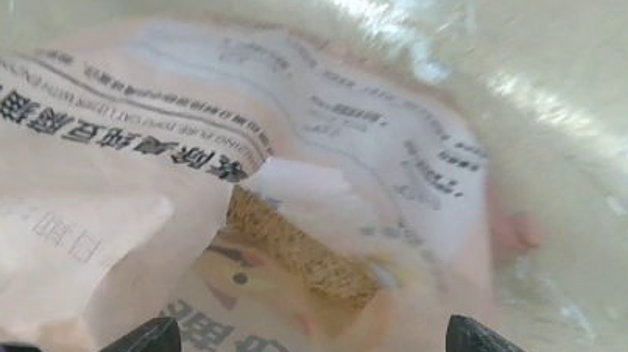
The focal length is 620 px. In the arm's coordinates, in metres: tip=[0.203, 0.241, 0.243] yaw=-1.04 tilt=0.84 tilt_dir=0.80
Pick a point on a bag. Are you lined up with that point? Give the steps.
Bag: at (38, 197)
Where the gripper would land if lowered vertically: (424, 258)
Gap right in the picture ≈ -0.074 m
Gap up in the picture ≈ 0.033 m
Picture right, in the arm's axes = (cos(yaw), sin(yaw)) = (cos(-1.04), sin(-1.04)) = (0.506, -0.862)
Picture up, in the arm's axes = (-sin(yaw), cos(yaw)) = (0.862, 0.506)
Move = gap right × picture right + gap up × picture up = -0.074 × (0.506, -0.862) + 0.033 × (0.862, 0.506) = (-0.009, 0.080) m
Target = tip + move = (0.203, 0.241) + (-0.009, 0.080) = (0.194, 0.321) m
Length of the move = √((-0.009)² + 0.080²) = 0.081 m
Lined up (within 0.02 m)? 0.081 ≥ 0.02, so no
